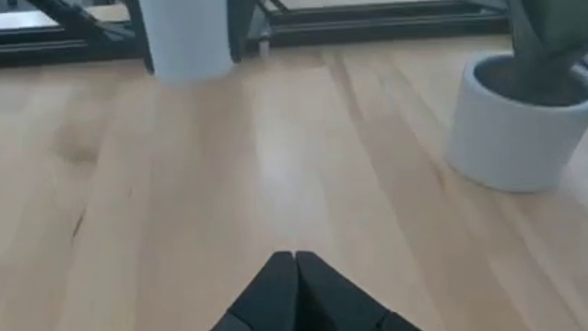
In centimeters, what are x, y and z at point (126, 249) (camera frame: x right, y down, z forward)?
(-11.9, 5.9, 32.2)

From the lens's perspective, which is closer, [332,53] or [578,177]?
[578,177]

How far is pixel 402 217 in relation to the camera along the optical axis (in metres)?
0.357

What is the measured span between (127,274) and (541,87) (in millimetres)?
325

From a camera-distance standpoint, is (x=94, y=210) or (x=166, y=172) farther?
(x=166, y=172)

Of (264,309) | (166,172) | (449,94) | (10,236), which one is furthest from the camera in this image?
(449,94)

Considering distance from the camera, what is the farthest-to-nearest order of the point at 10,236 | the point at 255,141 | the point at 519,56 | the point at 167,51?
the point at 255,141
the point at 519,56
the point at 10,236
the point at 167,51

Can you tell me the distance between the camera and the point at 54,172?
38.9 cm

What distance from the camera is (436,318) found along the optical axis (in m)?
0.288

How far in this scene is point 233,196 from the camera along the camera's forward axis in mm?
370

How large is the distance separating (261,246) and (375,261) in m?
0.078

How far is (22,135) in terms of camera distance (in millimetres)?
432

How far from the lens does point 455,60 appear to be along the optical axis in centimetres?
56.2

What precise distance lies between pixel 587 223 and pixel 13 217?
427mm

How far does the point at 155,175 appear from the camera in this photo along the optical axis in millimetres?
389

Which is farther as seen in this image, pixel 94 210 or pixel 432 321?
pixel 94 210

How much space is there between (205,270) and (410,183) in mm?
179

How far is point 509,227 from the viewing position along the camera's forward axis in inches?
13.86

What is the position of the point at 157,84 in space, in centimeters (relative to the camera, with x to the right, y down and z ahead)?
(-15.0, -8.8, 51.2)

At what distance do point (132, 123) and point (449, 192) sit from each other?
293mm

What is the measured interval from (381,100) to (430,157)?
9.9 centimetres

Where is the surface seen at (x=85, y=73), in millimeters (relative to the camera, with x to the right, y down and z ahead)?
(-238, -104, 529)

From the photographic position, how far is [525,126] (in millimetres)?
351
